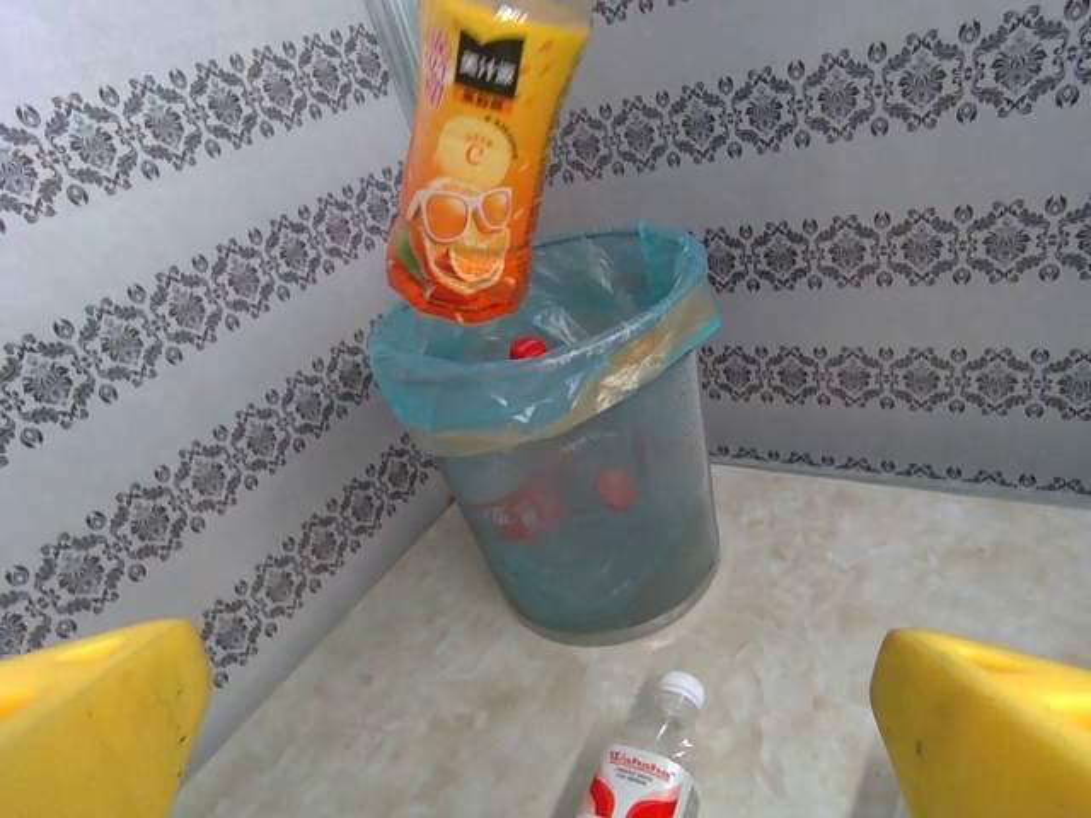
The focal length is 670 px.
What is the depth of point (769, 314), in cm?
67.8
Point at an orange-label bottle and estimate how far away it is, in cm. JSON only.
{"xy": [498, 69], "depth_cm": 22.7}
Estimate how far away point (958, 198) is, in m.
0.535
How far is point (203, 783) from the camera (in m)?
0.559
